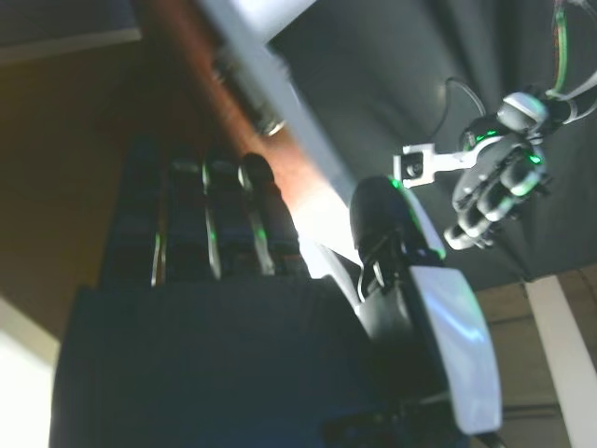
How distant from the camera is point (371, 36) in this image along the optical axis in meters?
0.709

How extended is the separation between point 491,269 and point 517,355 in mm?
1227

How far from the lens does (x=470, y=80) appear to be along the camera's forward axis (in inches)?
27.61

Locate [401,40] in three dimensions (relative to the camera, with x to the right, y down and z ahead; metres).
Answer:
(0.243, -0.482, 0.696)

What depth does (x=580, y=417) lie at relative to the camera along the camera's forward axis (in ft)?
3.746

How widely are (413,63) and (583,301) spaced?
4.659ft

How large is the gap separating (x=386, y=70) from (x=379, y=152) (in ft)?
0.693

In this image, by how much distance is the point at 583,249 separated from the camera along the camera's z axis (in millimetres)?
862

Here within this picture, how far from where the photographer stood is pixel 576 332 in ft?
4.238

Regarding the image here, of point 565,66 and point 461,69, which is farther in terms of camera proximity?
point 461,69

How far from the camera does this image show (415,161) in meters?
0.390

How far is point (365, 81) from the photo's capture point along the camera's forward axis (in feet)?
2.518

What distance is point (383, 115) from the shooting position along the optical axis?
800mm

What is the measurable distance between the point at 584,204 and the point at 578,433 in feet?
3.289

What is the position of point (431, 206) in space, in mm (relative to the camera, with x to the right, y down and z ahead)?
(393, -103, 889)

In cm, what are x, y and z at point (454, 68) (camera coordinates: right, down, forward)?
(37.3, -41.7, 69.7)

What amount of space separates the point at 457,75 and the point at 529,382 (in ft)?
5.855

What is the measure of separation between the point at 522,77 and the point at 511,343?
1767 millimetres

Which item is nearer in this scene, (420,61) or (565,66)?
(565,66)

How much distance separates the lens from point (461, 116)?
755mm

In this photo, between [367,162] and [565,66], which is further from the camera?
[367,162]
